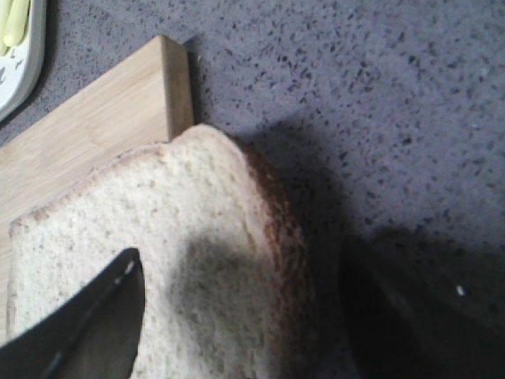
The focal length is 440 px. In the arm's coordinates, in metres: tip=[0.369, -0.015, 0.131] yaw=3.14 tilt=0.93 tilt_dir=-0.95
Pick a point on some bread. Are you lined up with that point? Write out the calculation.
Bread: pixel (204, 220)
Spot straight below the gripper: (248, 275)
Gap right in the picture ≈ -0.015 m
Gap up in the picture ≈ 0.016 m
Picture right, in the arm's axes = (cos(yaw), sin(yaw)) = (cos(3.14), sin(3.14)) = (-1.000, 0.002)
Picture up, in the arm's axes = (-sin(yaw), cos(yaw)) = (-0.002, -1.000)
Move = gap right × picture right + gap up × picture up = -0.015 × (-1.000, 0.002) + 0.016 × (-0.002, -1.000) = (0.015, -0.016) m
Target = tip + move = (0.369, -0.015) + (0.015, -0.016) = (0.384, -0.031) m
Length of the move = √(0.015² + (-0.016)²) = 0.022 m
Lined up (within 0.02 m)? 0.022 ≥ 0.02, so no
